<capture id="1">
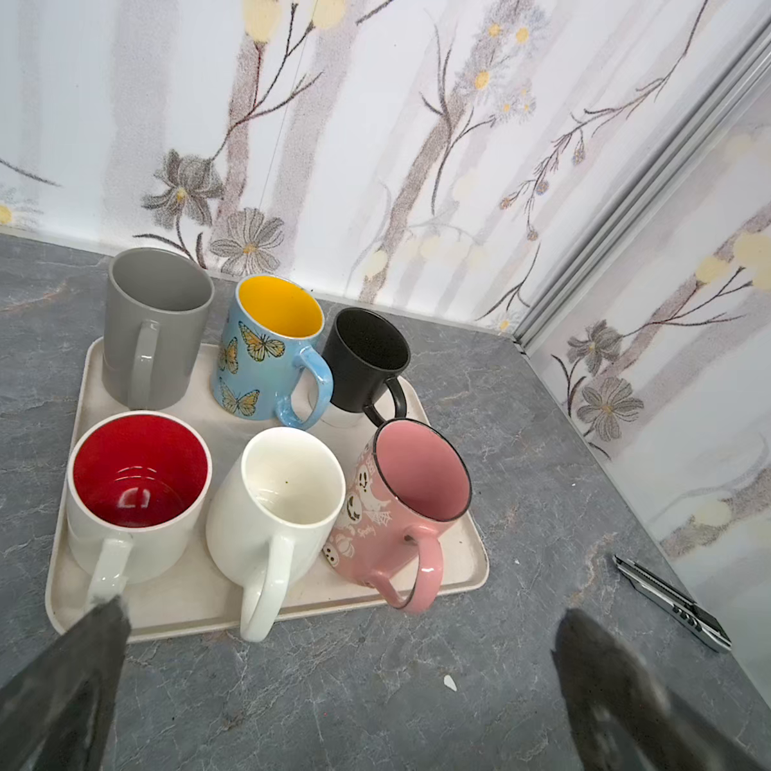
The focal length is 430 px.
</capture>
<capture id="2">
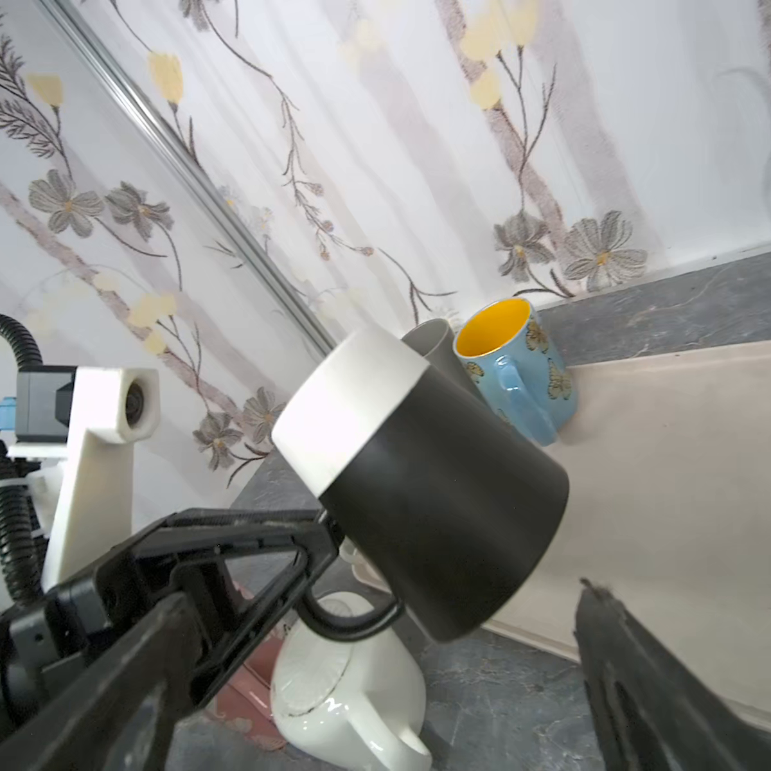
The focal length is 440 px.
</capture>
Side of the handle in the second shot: right.
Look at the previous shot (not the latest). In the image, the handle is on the left.
